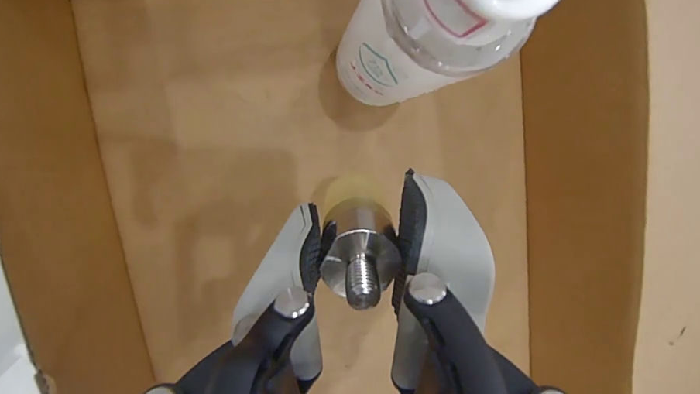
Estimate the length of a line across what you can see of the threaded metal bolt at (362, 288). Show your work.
Physical span ≈ 1.6 cm
Opposite edges: (360, 253), (364, 309)
Span in the image = √((364 - 360)² + (309 - 253)²) = 56 px
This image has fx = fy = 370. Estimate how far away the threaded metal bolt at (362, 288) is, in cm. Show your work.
Depth = focal length × physical span / span in the image = 370 × 1.6 / 56 = 10.6 cm
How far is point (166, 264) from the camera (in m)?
0.172
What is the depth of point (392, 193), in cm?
19.0
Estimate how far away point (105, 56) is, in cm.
15.3
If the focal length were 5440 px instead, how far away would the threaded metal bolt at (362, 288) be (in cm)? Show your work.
Depth = focal length × physical span / span in the image = 5440 × 1.6 / 56 = 155.4 cm
